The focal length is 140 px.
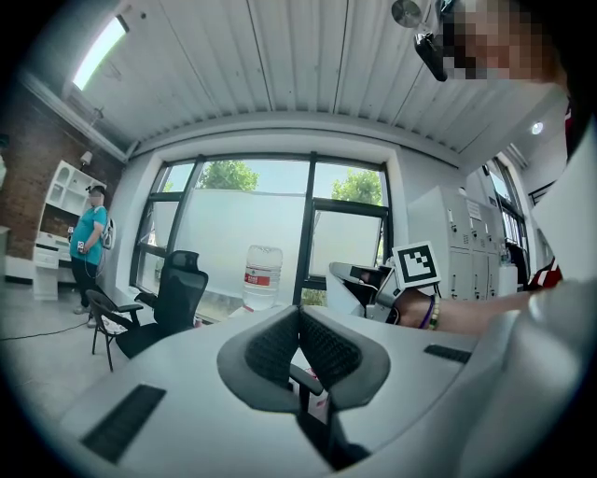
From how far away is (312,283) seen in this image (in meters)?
1.434

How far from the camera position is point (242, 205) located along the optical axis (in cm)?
179.5

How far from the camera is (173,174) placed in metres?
2.065

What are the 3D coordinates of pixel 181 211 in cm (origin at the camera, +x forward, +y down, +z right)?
(176.4, -40.4, -178.3)

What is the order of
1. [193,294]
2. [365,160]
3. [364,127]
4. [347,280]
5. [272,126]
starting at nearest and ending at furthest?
[347,280] < [193,294] < [364,127] < [272,126] < [365,160]

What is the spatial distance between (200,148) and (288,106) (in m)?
1.532

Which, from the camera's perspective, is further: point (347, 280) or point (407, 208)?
point (407, 208)

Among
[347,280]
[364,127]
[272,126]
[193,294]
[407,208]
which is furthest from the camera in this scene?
[272,126]

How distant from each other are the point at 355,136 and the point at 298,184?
98.0 centimetres

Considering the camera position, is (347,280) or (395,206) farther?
(395,206)

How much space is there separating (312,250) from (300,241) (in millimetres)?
266

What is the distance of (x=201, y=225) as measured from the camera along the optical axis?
1.775 metres

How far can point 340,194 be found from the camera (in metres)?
1.774

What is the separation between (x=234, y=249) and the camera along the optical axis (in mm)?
1697

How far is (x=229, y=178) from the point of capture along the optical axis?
1.889 meters

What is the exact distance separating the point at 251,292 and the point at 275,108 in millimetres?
2151

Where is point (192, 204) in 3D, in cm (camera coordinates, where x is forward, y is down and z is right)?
(184.0, -50.9, -163.0)

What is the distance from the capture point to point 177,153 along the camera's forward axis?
1839mm

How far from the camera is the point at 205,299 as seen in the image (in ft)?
5.301

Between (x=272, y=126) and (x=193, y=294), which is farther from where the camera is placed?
(x=272, y=126)

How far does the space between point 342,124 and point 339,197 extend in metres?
0.928

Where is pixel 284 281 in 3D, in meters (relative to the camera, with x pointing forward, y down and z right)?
(1.601, 0.509, -0.174)

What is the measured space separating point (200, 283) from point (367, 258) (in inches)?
71.30
